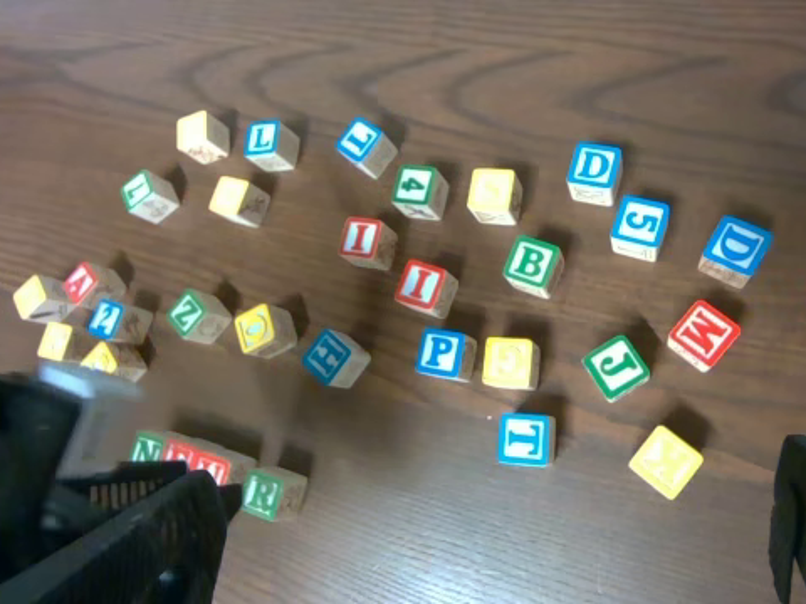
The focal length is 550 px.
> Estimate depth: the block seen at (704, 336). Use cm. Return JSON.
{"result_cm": 31}
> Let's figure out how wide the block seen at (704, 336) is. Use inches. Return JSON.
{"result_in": 1}
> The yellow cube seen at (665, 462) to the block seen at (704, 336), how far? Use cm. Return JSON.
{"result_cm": 8}
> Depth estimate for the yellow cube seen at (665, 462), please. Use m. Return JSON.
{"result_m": 0.31}
